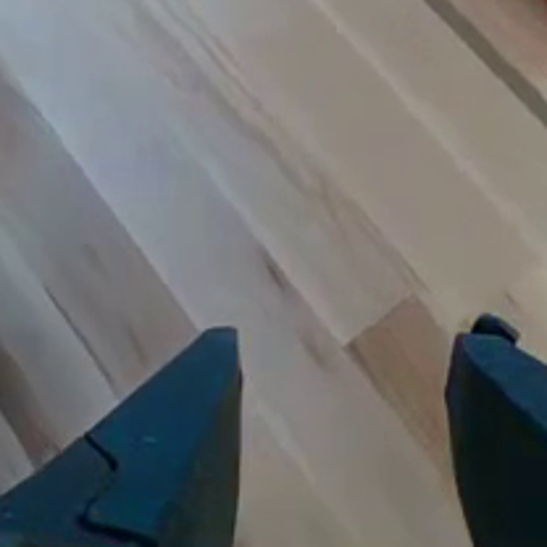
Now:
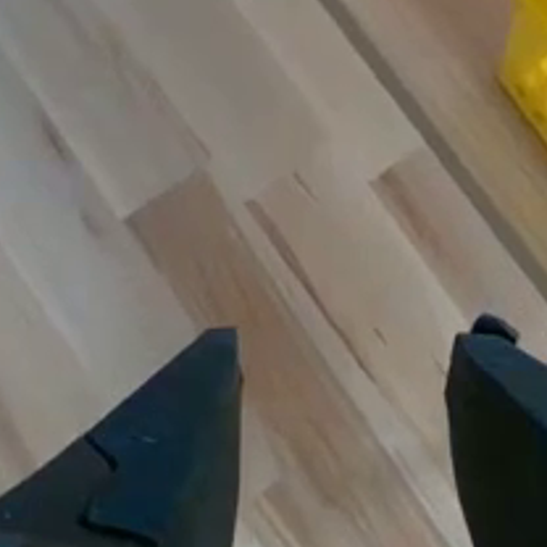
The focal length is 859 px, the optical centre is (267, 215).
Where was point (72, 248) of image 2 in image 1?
[297, 375]
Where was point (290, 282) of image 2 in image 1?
hidden
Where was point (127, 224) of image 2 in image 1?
[348, 350]
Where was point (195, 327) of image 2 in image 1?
[421, 448]
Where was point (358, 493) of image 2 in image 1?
out of view
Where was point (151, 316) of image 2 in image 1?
[377, 439]
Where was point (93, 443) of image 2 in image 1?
on the gripper
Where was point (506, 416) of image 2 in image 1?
on the gripper
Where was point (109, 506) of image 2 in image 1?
on the gripper
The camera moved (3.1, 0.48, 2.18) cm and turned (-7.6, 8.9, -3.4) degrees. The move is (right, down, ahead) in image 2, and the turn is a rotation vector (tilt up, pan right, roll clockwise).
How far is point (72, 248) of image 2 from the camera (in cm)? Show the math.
Same point in image 1: (297, 375)
Lens distortion: small
Corrected for the turn = (297, 375) rotated by (7.6, -8.9, 3.4) degrees = (157, 257)
Shift in x = 157 − 72 = 85 px
Pixels from centre = 157 − 267 = -110 px
Depth = (focal length × move right − pixels from centre × move ahead) / shift = (859 × 3.1 − (-110) × 2.18) / 85 = (2662.9 − (-239.8)) / 85 = 2902.7 / 85 = 34.1 cm
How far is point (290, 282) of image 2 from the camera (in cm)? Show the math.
Same point in image 1: hidden, so can't triangulate
Estimated depth ≈ 34.0 cm
